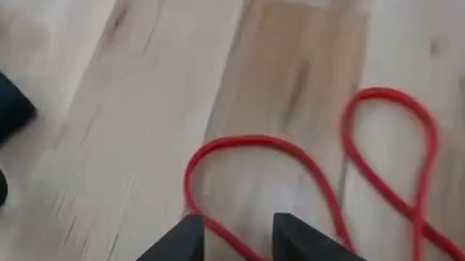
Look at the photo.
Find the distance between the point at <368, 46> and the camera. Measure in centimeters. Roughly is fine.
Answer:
14
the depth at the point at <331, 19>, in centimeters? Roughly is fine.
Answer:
15
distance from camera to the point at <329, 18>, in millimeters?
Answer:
148
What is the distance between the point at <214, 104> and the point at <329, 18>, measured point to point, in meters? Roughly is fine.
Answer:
0.05
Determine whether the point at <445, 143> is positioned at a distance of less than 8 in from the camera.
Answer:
yes
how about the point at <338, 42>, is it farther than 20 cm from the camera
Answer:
no
